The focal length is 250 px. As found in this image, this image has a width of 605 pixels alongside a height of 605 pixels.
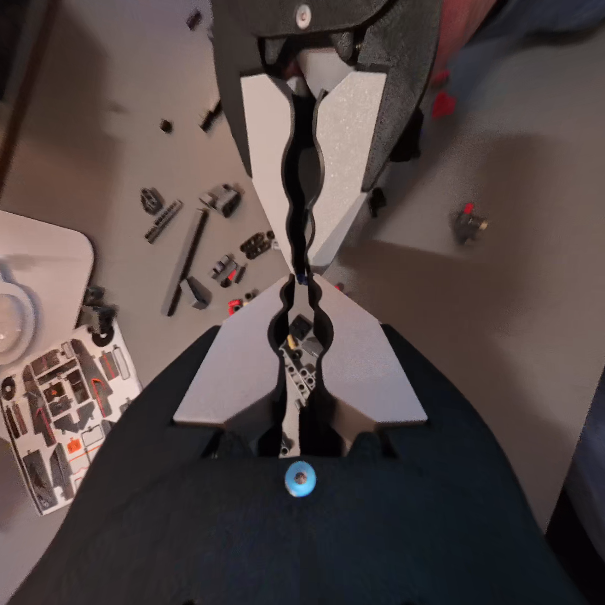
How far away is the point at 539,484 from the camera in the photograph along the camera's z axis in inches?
6.96

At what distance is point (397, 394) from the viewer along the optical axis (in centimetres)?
6.9

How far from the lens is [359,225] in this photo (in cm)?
21.0

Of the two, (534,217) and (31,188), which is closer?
(534,217)

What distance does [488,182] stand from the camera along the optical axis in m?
0.19

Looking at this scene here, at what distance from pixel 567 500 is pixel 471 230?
242 millimetres

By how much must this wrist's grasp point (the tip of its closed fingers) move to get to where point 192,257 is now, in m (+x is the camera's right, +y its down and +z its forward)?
(-0.103, -0.026, 0.085)

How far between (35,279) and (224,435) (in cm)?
33.9

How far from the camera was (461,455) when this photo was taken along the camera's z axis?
5.6 cm

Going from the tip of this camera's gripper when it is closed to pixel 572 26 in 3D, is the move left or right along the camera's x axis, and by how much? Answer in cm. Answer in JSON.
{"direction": "right", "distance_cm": 18.1}

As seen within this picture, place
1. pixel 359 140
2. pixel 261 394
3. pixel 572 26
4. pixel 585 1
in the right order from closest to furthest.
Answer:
pixel 261 394, pixel 359 140, pixel 585 1, pixel 572 26

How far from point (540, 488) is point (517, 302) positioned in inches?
5.12

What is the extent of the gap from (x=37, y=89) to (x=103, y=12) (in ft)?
0.36

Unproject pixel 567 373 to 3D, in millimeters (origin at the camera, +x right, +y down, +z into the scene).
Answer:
(185, 50, 177)

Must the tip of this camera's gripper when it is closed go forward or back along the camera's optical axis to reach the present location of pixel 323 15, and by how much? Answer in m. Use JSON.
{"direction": "back", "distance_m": 0.065}

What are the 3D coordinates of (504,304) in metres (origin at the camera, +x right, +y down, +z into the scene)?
(0.148, 0.002, 0.187)

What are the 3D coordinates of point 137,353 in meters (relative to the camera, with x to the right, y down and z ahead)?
(-0.158, 0.049, 0.243)

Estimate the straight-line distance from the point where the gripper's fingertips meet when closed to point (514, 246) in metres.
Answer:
0.16

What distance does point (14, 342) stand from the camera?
25.8 centimetres

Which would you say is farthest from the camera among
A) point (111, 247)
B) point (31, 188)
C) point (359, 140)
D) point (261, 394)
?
point (31, 188)

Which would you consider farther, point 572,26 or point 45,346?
point 45,346

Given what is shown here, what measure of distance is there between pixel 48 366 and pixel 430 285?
369mm

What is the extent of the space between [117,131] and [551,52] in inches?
14.99

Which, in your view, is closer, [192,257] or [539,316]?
[539,316]

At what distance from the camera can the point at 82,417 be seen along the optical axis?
248 mm

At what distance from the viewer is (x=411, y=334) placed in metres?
0.20

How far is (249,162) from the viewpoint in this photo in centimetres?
12.9
